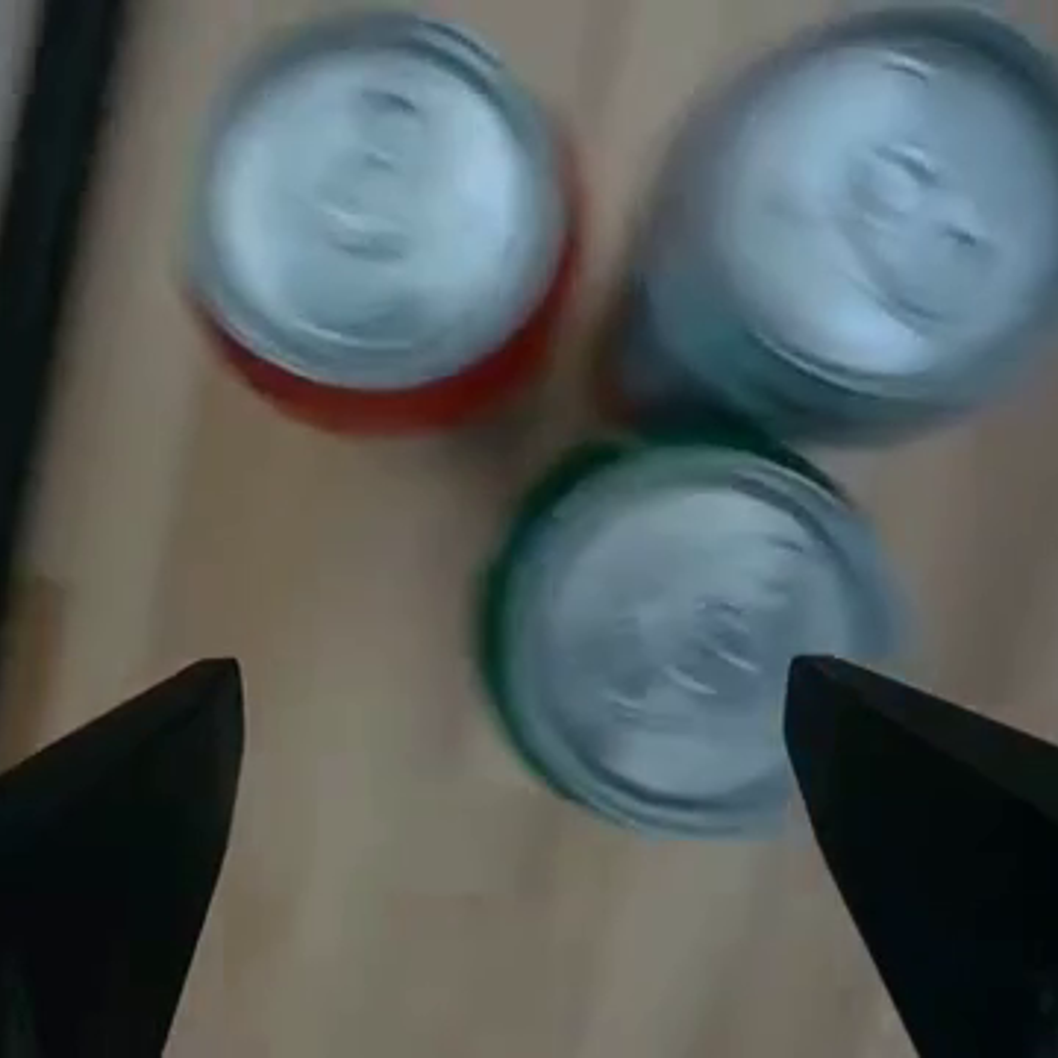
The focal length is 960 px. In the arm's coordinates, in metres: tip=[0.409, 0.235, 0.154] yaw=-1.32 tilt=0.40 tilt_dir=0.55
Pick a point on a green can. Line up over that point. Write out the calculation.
Green can: pixel (692, 636)
Where the gripper would land: (512, 681)
Gap right in the picture: about 0.025 m
Gap up in the picture: about 0.007 m
Picture right, in the arm's axes = (cos(yaw), sin(yaw)) = (cos(-1.32), sin(-1.32)) = (0.248, -0.969)
Picture up, in the arm's axes = (-sin(yaw), cos(yaw)) = (0.969, 0.248)
Move = gap right * picture right + gap up * picture up = 0.025 * (0.248, -0.969) + 0.007 * (0.969, 0.248) = (0.013, -0.022) m
Goal = tip + move = (0.409, 0.235) + (0.013, -0.022) = (0.422, 0.213) m
Length of the move = sqrt(0.013^2 + (-0.022)^2) = 0.026 m
Lined up before moving (within 0.02 m)? 0.026 >= 0.02, so no
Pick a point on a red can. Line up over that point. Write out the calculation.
Red can: pixel (386, 204)
Where the gripper would land: (512, 681)
Gap right in the picture: about -0.016 m
Gap up in the picture: about 0.065 m
Picture right, in the arm's axes = (cos(yaw), sin(yaw)) = (cos(-1.32), sin(-1.32)) = (0.248, -0.969)
Picture up, in the arm's axes = (-sin(yaw), cos(yaw)) = (0.969, 0.248)
Move = gap right * picture right + gap up * picture up = -0.016 * (0.248, -0.969) + 0.065 * (0.969, 0.248) = (0.059, 0.032) m
Goal = tip + move = (0.409, 0.235) + (0.059, 0.032) = (0.468, 0.267) m
Length of the move = sqrt(0.059^2 + 0.032^2) = 0.067 m
Lined up before moving (within 0.02 m)? 0.067 >= 0.02, so no
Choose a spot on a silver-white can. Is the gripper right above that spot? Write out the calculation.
Silver-white can: pixel (883, 204)
Where the gripper would land: (512, 681)
Gap right in the picture: about 0.050 m
Gap up in the picture: about 0.065 m
Picture right, in the arm's axes = (cos(yaw), sin(yaw)) = (cos(-1.32), sin(-1.32)) = (0.248, -0.969)
Picture up, in the arm's axes = (-sin(yaw), cos(yaw)) = (0.969, 0.248)
Move = gap right * picture right + gap up * picture up = 0.050 * (0.248, -0.969) + 0.065 * (0.969, 0.248) = (0.075, -0.032) m
Goal = tip + move = (0.409, 0.235) + (0.075, -0.032) = (0.484, 0.203) m
Length of the move = sqrt(0.075^2 + (-0.032)^2) = 0.082 m
Lined up (within 0.02 m)? 0.082 >= 0.02, so no
